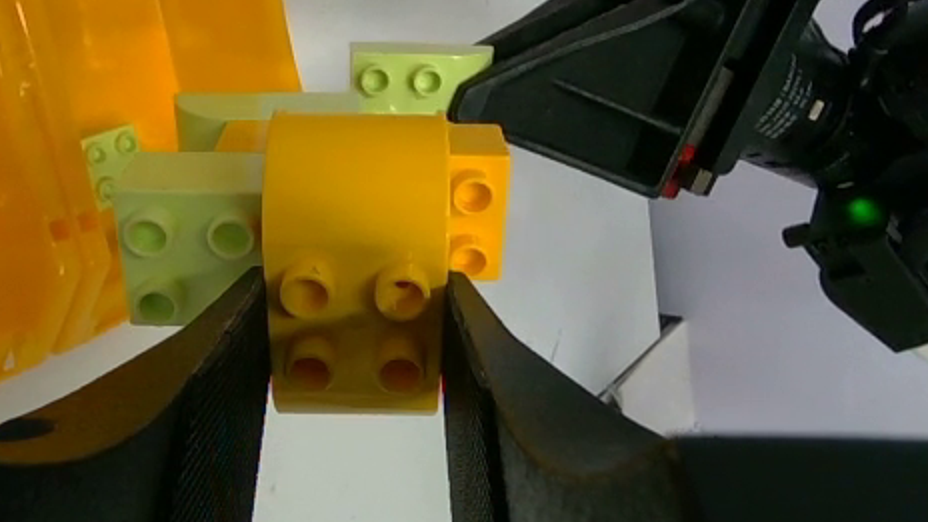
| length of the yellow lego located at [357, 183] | 5 centimetres |
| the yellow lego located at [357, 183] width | 3 centimetres |
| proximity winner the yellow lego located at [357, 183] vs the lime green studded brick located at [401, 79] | the yellow lego |
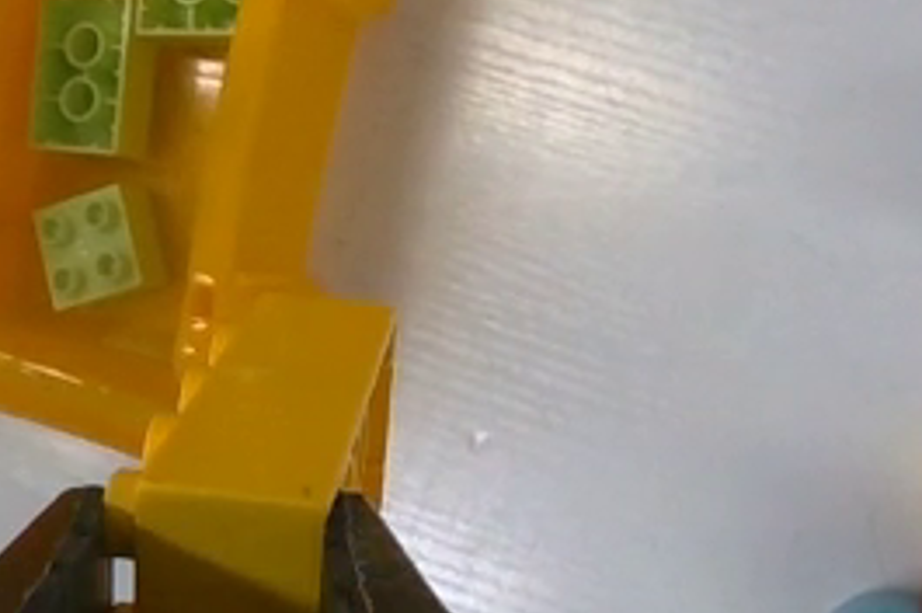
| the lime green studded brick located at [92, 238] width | 4 centimetres |
